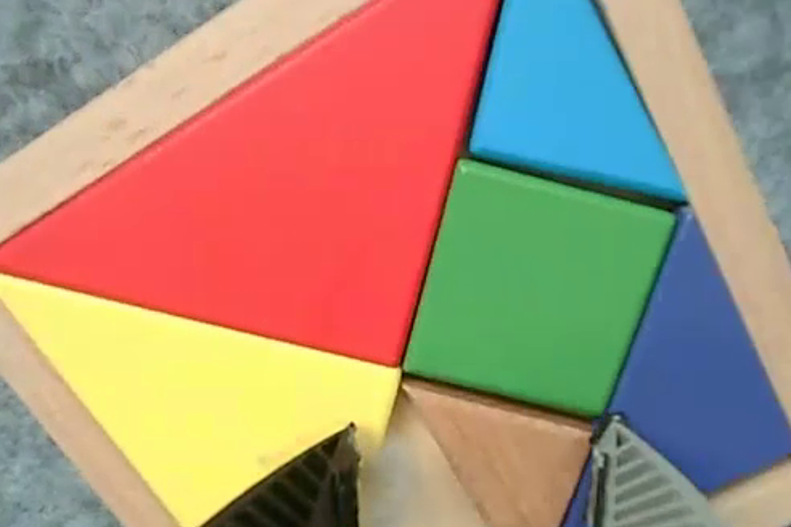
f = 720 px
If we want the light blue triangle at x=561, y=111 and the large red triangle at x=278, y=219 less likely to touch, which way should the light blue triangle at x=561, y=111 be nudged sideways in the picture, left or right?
right
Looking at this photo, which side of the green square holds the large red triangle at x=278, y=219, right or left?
left
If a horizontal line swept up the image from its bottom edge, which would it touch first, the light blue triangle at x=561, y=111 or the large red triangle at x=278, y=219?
the large red triangle
